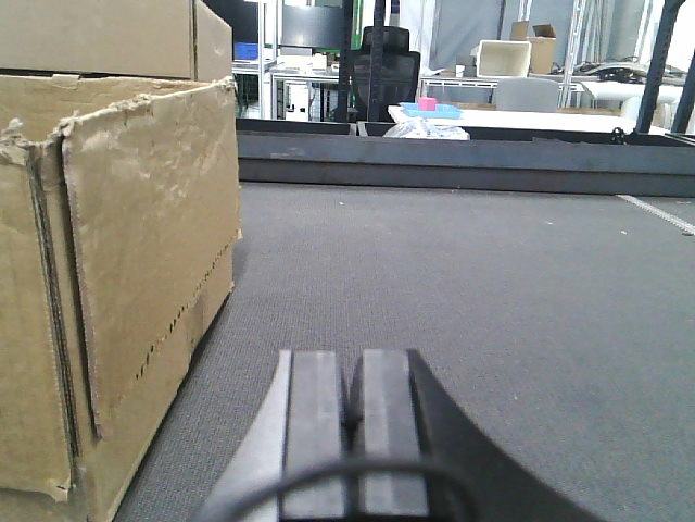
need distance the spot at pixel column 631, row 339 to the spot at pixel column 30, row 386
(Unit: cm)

Roughly 45.9 cm in a straight line.

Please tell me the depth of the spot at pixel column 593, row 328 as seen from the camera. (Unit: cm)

Depth: 48.9 cm.

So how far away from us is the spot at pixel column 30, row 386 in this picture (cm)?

Its depth is about 21.3 cm.

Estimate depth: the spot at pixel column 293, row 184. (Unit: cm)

Around 96.5 cm.

